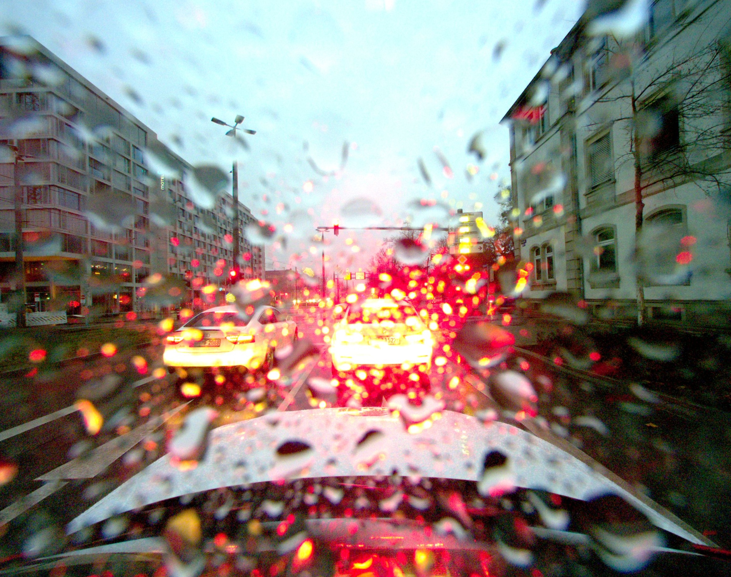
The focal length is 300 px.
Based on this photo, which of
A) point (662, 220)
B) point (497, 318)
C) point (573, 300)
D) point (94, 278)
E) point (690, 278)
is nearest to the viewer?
point (690, 278)

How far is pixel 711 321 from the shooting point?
853cm

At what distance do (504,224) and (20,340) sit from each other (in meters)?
23.3

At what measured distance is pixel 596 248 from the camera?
41.9 feet

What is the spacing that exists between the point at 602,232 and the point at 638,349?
911 cm

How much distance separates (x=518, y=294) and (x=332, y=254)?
56.0m

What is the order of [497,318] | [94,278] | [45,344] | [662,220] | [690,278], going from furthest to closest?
[94,278], [497,318], [45,344], [662,220], [690,278]

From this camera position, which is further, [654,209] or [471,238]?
[471,238]

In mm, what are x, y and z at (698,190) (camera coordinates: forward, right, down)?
(8839, 9428, -2745)

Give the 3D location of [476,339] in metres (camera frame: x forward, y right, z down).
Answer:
(10.47, 3.81, 1.77)

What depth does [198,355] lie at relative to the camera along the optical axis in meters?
5.03

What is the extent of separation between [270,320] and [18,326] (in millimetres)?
26967

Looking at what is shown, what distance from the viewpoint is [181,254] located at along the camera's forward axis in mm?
63559

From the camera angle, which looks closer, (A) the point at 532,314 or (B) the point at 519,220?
(A) the point at 532,314

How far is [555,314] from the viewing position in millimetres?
14969

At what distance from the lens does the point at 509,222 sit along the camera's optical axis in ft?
51.4

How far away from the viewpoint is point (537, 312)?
16.5 metres

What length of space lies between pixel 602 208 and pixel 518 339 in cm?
713

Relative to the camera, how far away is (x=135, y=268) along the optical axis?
52875 millimetres

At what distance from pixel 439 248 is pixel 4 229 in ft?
188

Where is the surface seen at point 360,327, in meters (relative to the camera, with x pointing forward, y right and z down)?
(4.98, -0.09, 0.64)

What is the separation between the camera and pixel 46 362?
6572mm

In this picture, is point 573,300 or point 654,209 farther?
point 573,300
